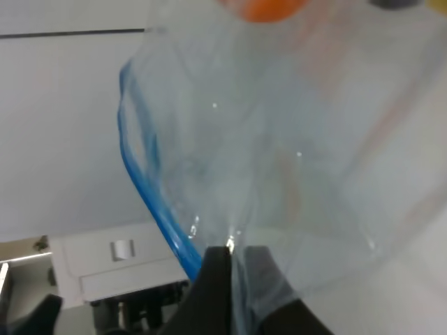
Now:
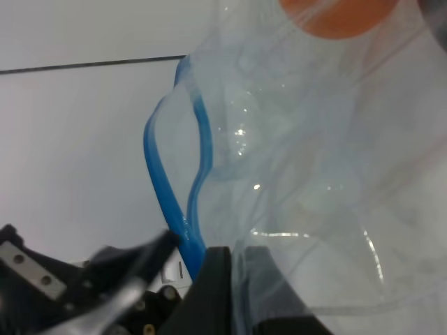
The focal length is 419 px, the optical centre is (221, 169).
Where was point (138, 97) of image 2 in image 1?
[81, 71]
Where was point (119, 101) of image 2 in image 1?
[61, 74]
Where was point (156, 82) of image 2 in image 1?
[99, 55]
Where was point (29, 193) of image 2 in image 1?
out of view
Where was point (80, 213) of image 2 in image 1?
[21, 189]
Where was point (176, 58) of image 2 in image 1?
[120, 33]
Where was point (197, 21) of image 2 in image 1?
out of view
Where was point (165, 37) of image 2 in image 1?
[109, 10]
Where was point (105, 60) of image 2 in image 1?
[45, 31]
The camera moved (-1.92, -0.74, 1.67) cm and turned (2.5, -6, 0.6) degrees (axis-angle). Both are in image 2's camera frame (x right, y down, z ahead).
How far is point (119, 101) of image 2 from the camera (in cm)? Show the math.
In image 1: (61, 74)
Lens distortion: small
Corrected for the turn = (61, 74) rotated by (-2.5, 6, -0.6) degrees = (110, 97)
Parallax in x = 110 - 119 = -9 px, too small to triangulate
Depth ~ 70.3 cm
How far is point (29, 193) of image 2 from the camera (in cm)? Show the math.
In image 1: out of view, so can't triangulate
Depth ~ 74.7 cm
